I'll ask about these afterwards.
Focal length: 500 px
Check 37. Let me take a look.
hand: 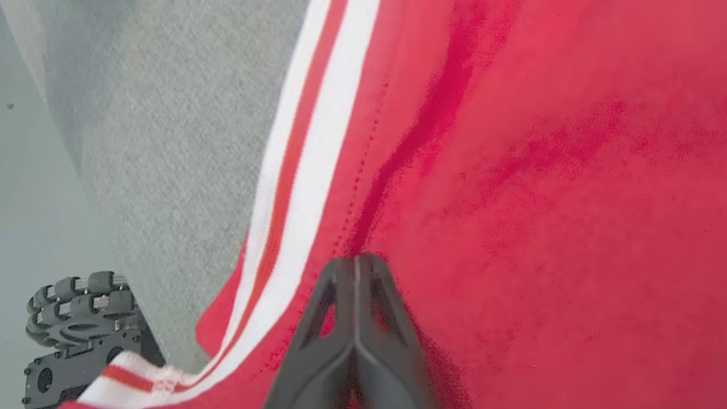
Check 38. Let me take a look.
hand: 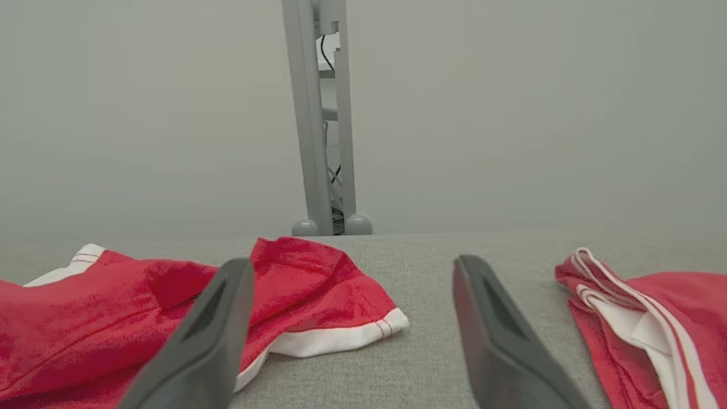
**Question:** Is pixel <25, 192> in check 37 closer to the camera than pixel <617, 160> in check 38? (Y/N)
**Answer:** N.

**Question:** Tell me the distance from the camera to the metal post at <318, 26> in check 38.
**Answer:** 61.0cm.

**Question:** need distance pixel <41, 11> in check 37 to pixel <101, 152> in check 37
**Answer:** 11.0cm.

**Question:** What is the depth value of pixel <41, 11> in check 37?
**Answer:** 25.1cm.

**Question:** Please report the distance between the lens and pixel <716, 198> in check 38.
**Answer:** 67.9cm.

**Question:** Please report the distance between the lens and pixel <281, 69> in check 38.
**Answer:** 61.5cm.

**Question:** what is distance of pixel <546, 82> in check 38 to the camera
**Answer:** 62.1cm.

